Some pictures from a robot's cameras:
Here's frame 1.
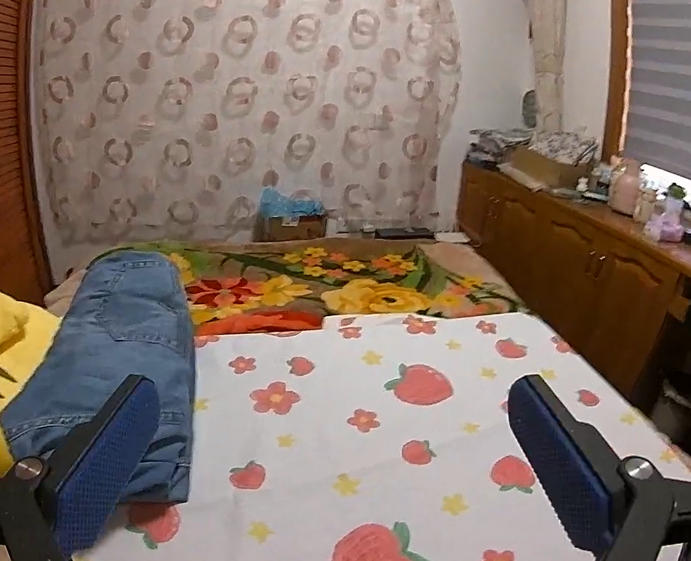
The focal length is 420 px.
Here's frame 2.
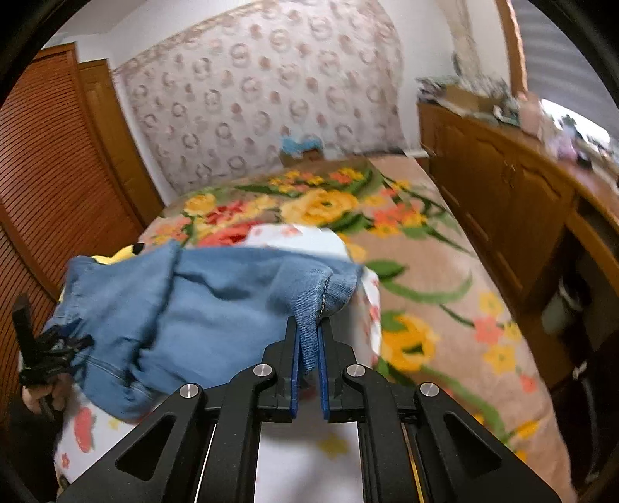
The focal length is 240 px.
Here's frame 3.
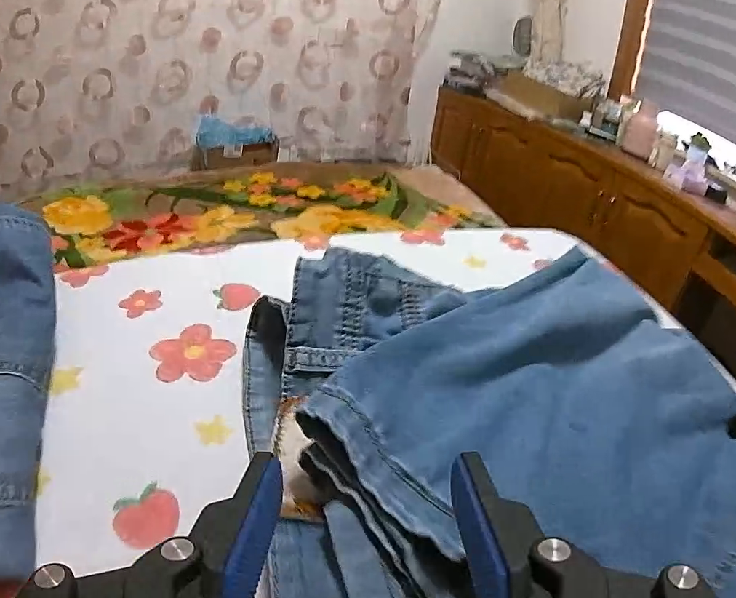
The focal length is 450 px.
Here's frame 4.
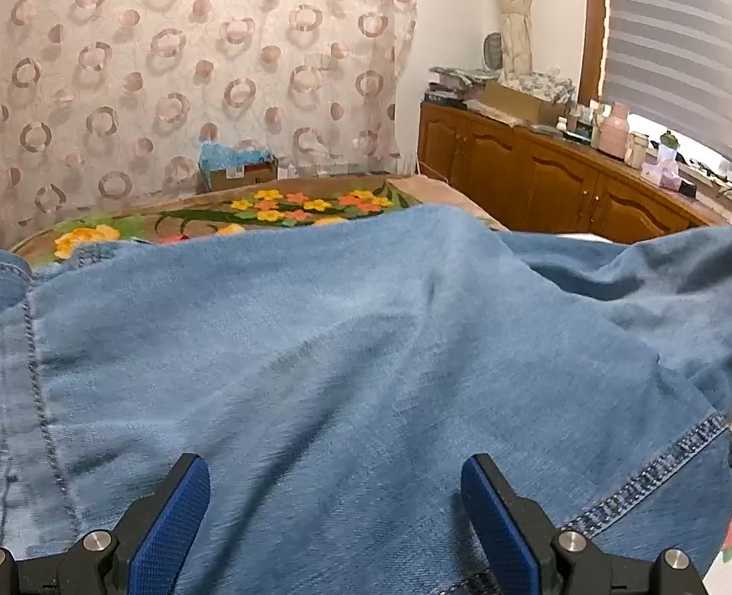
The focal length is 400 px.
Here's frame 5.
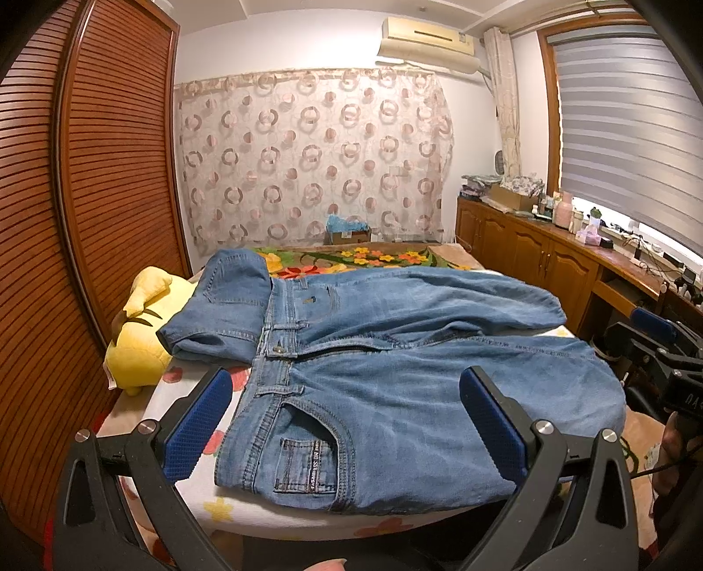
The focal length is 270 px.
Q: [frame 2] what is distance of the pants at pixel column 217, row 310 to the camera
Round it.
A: about 0.2 m
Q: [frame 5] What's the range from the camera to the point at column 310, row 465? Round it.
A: about 0.2 m
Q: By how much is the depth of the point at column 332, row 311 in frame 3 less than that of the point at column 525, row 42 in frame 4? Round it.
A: 1.3 m
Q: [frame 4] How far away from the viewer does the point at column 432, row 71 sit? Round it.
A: about 1.8 m
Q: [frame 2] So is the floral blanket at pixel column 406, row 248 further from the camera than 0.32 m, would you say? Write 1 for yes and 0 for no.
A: 1
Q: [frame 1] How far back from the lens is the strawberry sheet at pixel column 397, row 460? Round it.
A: about 0.4 m
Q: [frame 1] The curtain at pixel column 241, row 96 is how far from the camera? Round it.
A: about 1.8 m
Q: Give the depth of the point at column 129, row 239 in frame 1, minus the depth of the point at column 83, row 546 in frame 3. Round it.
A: 1.8 m
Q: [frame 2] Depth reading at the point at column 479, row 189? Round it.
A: about 1.0 m
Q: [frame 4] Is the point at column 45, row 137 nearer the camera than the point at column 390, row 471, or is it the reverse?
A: the point at column 390, row 471
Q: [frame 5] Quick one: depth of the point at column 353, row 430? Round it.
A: about 0.2 m
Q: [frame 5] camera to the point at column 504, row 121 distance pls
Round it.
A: about 1.5 m
